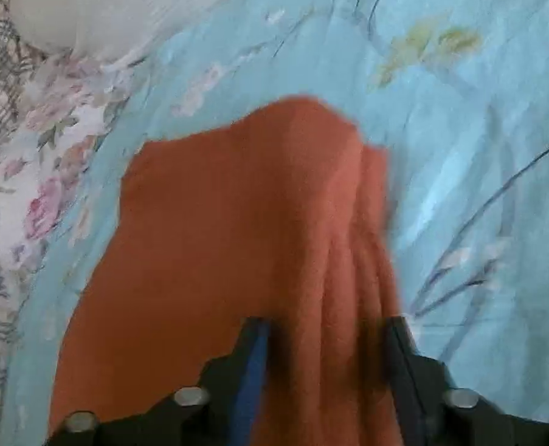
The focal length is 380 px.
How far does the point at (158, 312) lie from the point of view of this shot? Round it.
roughly 17 cm

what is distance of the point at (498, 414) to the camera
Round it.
roughly 6 cm

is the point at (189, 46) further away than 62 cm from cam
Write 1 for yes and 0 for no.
0

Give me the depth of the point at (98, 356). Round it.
roughly 18 cm

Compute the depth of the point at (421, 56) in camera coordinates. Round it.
roughly 18 cm

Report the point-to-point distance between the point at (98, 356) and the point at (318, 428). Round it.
roughly 14 cm

